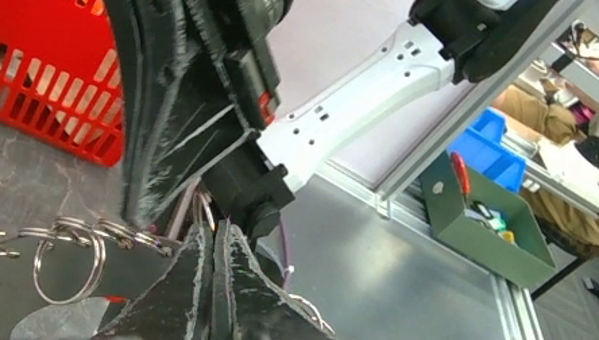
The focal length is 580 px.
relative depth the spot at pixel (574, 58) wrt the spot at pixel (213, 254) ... 784 mm
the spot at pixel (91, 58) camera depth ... 534 mm
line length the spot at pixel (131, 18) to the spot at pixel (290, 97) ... 628 mm
